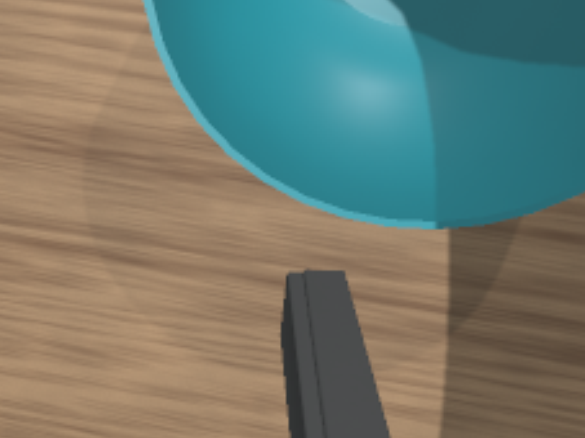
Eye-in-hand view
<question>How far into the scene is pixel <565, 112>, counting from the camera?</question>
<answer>Looks like 11.4 inches.</answer>
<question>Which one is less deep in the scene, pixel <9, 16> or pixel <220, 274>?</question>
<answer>Pixel <9, 16>.</answer>
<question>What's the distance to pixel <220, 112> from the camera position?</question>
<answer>Roughly 11.0 inches.</answer>
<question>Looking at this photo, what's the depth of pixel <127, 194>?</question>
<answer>Maybe 14.4 inches.</answer>
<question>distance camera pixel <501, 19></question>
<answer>That's 12.0 inches.</answer>
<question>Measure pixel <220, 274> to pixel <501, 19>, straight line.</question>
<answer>Just about 6.5 inches.</answer>
